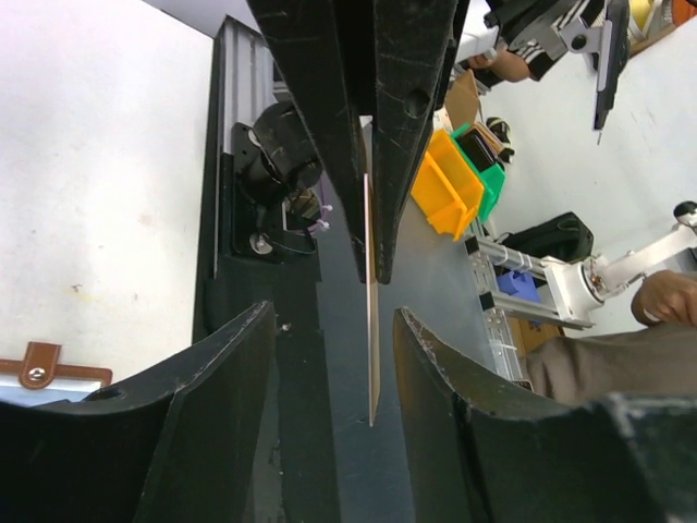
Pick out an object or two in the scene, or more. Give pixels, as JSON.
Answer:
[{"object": "card", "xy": [370, 328]}]

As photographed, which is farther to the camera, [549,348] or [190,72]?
[549,348]

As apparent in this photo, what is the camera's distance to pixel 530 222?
235.8cm

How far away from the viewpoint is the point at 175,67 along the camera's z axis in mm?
552

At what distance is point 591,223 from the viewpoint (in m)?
2.128

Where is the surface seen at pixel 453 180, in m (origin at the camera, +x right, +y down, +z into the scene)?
(0.203, -0.163, 0.809)

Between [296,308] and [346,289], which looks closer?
[296,308]

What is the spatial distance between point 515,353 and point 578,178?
5.806ft

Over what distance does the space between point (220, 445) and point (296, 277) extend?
44.8cm

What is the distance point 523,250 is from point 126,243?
6.749ft

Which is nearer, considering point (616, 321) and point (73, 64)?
point (73, 64)

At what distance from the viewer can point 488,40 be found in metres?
0.389

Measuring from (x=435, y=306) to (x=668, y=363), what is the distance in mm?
493

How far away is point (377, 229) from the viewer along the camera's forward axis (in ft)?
0.545

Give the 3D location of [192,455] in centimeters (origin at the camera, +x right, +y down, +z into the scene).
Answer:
(-2.7, 3.4, 7.5)

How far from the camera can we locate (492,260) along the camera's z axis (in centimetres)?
87.4

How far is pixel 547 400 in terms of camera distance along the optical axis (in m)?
0.075

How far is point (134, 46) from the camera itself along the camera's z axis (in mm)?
521
